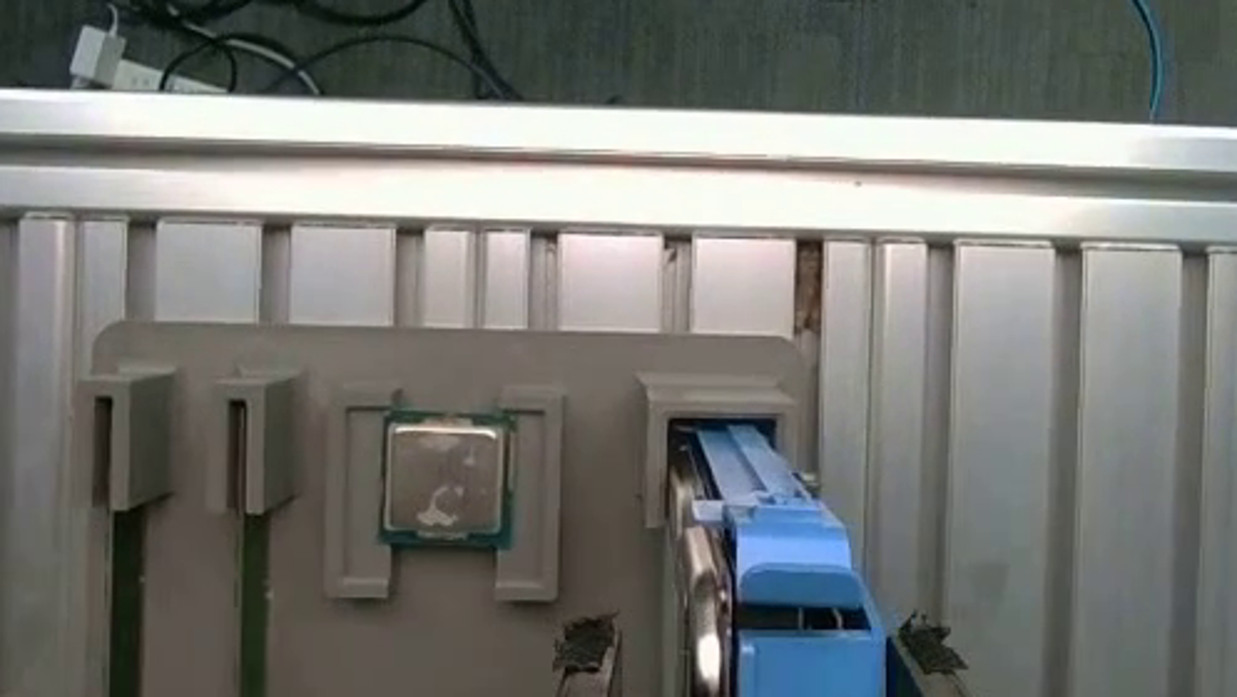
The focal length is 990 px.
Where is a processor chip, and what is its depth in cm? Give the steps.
Position in the image: (449, 481)
Edges: (444, 540), (448, 413)
Apparent span = sqrt((448 - 444)**2 + (540 - 413)**2) = 127 px
Physical span ~ 3.5 cm
Depth = focal length * physical span / apparent span = 990 * 3.5 / 127 = 27.3 cm
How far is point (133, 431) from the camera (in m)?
0.261
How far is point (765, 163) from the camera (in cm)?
29.5
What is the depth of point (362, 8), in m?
1.113
